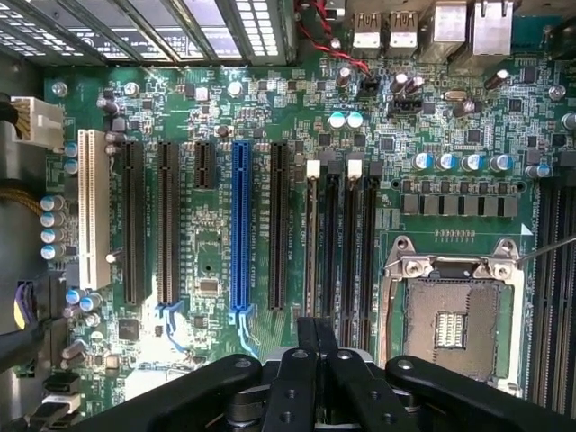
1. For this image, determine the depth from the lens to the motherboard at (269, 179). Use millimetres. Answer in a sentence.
The scene depth at the motherboard at (269, 179) is 195 millimetres.
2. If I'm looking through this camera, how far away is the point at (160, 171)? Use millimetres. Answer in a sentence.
The distance from the camera to the point at (160, 171) comes out to 191 millimetres.
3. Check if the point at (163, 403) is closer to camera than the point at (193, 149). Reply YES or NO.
YES
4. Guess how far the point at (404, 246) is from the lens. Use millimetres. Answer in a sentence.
From where the picture was taken, the point at (404, 246) is about 193 millimetres away.
